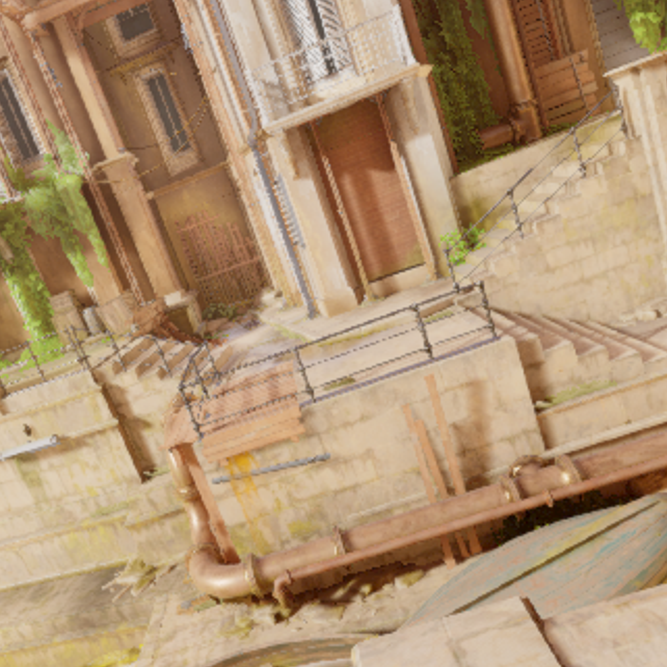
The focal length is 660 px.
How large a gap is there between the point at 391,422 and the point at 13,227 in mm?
13592

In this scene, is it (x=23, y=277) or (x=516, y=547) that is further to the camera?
(x=23, y=277)

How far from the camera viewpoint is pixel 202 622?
1167 centimetres

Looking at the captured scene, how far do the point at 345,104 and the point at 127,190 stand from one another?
736 centimetres

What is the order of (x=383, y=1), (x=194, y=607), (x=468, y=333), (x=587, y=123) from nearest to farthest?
1. (x=468, y=333)
2. (x=194, y=607)
3. (x=383, y=1)
4. (x=587, y=123)

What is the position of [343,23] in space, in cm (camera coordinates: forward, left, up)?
(1519, -12, 674)

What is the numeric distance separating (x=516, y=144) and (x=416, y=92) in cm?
358

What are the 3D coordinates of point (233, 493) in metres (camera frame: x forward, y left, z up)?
(10.92, 1.72, -2.71)

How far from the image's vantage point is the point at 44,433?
567 inches

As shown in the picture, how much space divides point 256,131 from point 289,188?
1.63 metres

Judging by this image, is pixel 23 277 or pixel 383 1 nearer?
pixel 383 1

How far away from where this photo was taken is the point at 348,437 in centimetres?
1089

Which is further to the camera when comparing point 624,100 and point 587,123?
point 587,123

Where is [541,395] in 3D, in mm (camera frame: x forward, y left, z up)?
(11248, -3279, -1048)

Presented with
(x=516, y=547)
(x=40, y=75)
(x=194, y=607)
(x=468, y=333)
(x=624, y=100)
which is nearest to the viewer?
(x=516, y=547)

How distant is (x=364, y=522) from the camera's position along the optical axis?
36.8ft

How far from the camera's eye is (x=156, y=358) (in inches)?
608

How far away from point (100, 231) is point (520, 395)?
13510 mm

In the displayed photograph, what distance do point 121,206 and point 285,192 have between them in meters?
6.02

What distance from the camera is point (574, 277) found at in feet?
45.6

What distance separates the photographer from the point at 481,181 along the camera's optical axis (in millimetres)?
15748

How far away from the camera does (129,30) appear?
20202mm

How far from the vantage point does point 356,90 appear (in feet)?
45.7
